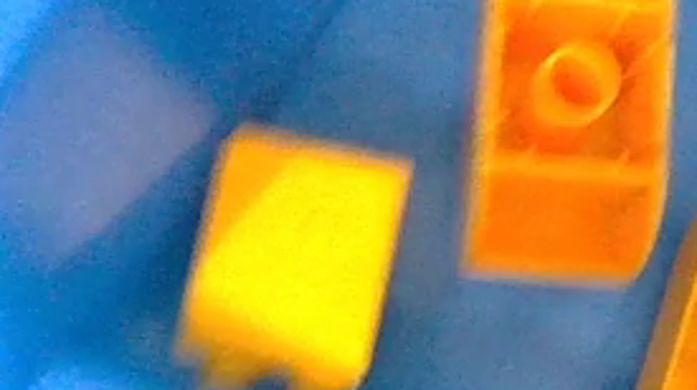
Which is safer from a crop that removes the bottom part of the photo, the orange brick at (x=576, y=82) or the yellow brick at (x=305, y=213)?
the orange brick

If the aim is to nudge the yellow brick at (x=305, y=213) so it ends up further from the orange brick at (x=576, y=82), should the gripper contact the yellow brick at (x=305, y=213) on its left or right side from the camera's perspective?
right

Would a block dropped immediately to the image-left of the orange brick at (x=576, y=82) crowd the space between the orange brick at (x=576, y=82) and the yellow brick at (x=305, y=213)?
yes

